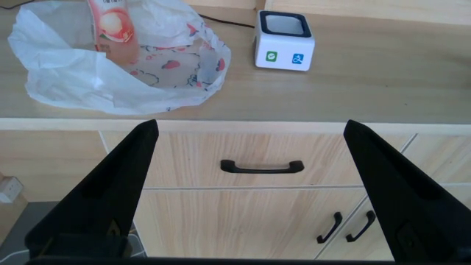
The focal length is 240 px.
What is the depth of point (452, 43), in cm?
60.8
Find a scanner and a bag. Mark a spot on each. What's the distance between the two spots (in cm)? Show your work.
Scanner: pixel (285, 40), depth ≈ 39.4 cm
Bag: pixel (110, 74), depth ≈ 23.5 cm
Gap in the image plane ≈ 22.6 cm
Depth gap = 39.4 − 23.5 = 15.9 cm
Total distance = √(gap in the image plane² + depth gap²) = √(22.6² + 15.9²) = 27.6 cm
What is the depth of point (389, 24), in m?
0.667
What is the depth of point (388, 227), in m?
0.094
